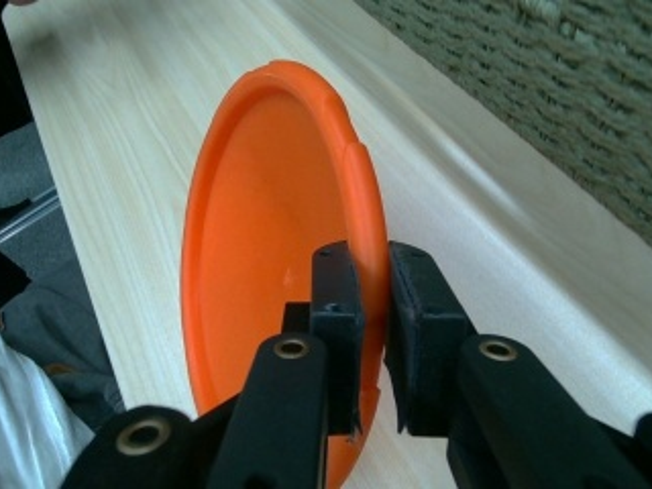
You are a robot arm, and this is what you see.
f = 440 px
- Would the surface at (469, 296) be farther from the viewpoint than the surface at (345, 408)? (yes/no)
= yes
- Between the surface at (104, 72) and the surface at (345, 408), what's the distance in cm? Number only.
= 37.7
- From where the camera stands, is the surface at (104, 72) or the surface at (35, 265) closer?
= surface at (104, 72)
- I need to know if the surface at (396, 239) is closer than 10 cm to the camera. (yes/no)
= no
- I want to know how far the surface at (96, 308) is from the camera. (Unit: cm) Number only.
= 25.8
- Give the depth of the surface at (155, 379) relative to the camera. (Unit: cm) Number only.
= 22.9
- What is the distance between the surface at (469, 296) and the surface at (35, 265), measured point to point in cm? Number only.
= 139.1
